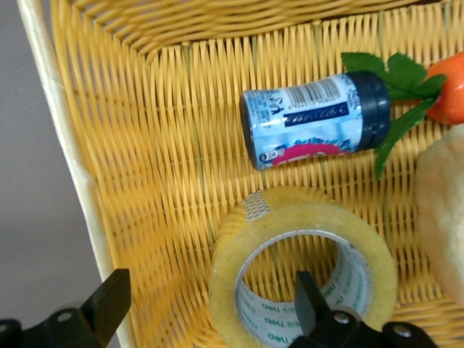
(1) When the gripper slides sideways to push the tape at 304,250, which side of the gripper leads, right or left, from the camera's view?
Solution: Right
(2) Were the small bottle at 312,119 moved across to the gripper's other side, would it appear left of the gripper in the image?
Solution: Yes
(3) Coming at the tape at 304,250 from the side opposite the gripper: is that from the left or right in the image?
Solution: Right
